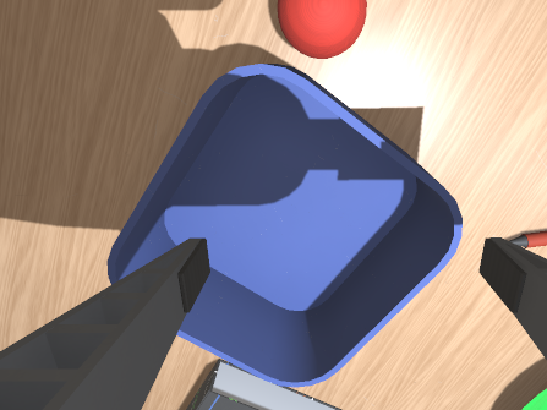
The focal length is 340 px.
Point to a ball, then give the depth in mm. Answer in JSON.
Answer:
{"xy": [322, 16], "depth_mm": 146}

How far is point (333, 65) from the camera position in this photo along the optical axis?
0.629 ft

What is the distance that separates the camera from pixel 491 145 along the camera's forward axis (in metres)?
0.198

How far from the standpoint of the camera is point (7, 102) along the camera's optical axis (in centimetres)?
22.0

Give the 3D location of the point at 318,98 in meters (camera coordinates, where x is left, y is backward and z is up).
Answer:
(-0.019, -0.138, 0.043)

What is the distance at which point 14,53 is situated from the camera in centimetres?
20.9

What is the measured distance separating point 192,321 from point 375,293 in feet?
0.345

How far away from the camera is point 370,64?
189mm

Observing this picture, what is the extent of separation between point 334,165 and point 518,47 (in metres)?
0.122

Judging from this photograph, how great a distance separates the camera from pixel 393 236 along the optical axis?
21.5cm

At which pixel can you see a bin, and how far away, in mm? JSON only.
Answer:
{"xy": [290, 224], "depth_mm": 229}

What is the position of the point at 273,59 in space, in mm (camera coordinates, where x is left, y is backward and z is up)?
(-1, -194, 82)

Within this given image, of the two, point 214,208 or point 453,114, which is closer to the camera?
point 453,114

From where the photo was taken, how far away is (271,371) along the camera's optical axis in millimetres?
202

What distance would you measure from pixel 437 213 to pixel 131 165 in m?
0.185

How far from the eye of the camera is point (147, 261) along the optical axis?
0.211 metres

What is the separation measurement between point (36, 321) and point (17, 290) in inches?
1.11
